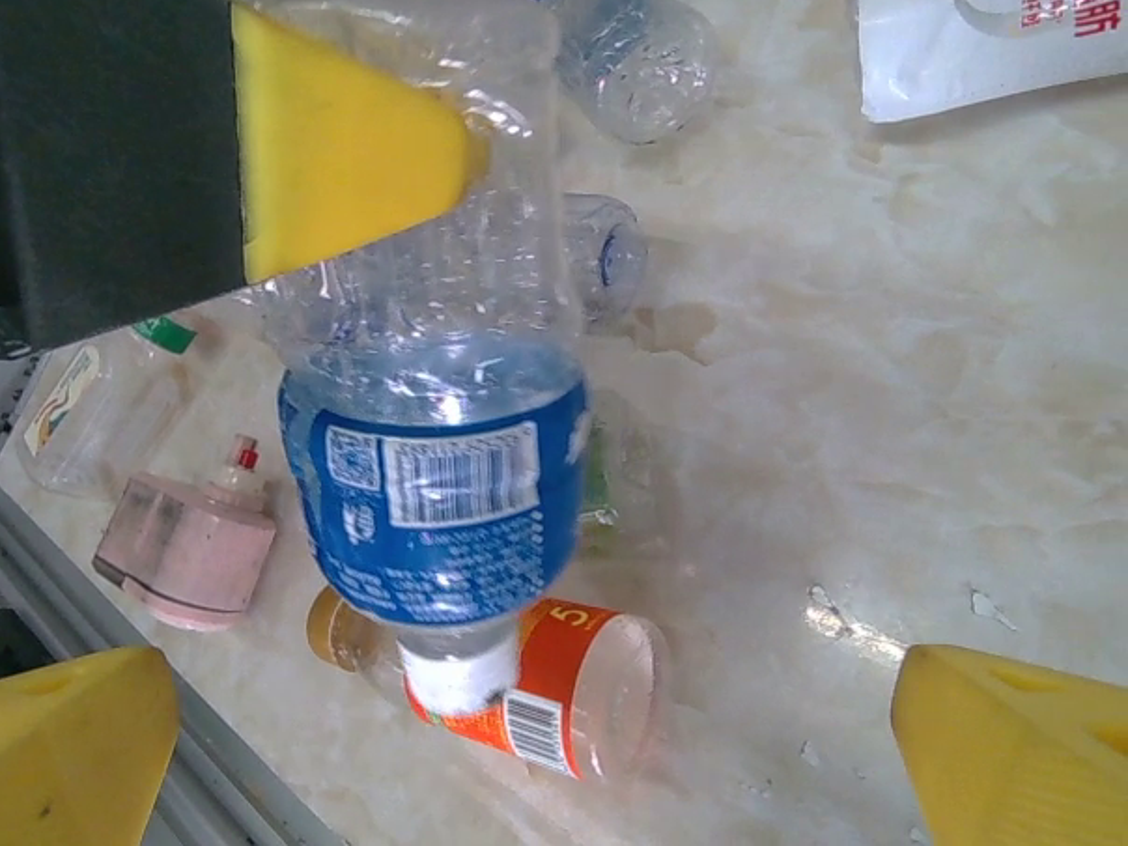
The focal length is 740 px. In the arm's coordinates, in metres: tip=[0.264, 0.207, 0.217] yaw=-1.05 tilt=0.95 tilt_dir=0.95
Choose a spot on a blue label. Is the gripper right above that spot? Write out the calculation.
Blue label: pixel (445, 527)
Where the gripper would land: (821, 690)
Error right in the picture ≈ -0.036 m
Error up in the picture ≈ 0.030 m
Picture right, in the arm's axes = (cos(yaw), sin(yaw)) = (cos(-1.05), sin(-1.05)) = (0.498, -0.867)
Picture up, in the arm's axes = (-sin(yaw), cos(yaw)) = (0.867, 0.498)
Move = error right × picture right + error up × picture up = -0.036 × (0.498, -0.867) + 0.030 × (0.867, 0.498) = (0.008, 0.046) m
New position = tip + move = (0.264, 0.207) + (0.008, 0.046) = (0.272, 0.253) m
Distance to move = √(0.008² + 0.046²) = 0.047 m
Lined up (within 0.02 m)? 0.047 ≥ 0.02, so no
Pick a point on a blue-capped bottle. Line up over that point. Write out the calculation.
Blue-capped bottle: pixel (635, 62)
Where the gripper would land: (821, 690)
Error right in the picture ≈ -0.031 m
Error up in the picture ≈ 0.261 m
Picture right, in the arm's axes = (cos(yaw), sin(yaw)) = (cos(-1.05), sin(-1.05)) = (0.498, -0.867)
Picture up, in the arm's axes = (-sin(yaw), cos(yaw)) = (0.867, 0.498)
Move = error right × picture right + error up × picture up = -0.031 × (0.498, -0.867) + 0.261 × (0.867, 0.498) = (0.211, 0.157) m
New position = tip + move = (0.264, 0.207) + (0.211, 0.157) = (0.475, 0.364) m
Distance to move = √(0.211² + 0.157²) = 0.263 m
Lined up already (within 0.02 m)? 0.263 ≥ 0.02, so no
